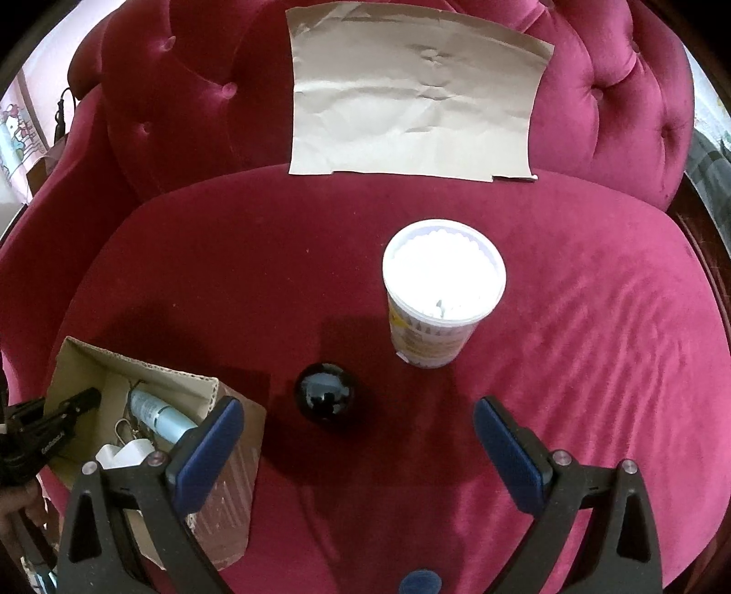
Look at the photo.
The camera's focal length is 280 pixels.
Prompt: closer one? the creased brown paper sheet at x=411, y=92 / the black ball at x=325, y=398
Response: the black ball

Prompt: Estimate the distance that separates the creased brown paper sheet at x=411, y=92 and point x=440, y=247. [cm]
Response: approx. 26.2 centimetres

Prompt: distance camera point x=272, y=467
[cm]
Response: approx. 16.2 centimetres

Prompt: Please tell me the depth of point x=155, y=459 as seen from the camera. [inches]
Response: approx. 2.4 inches

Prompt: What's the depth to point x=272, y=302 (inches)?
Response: approx. 8.8 inches

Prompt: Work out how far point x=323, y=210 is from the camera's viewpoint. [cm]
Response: approx. 27.2 centimetres

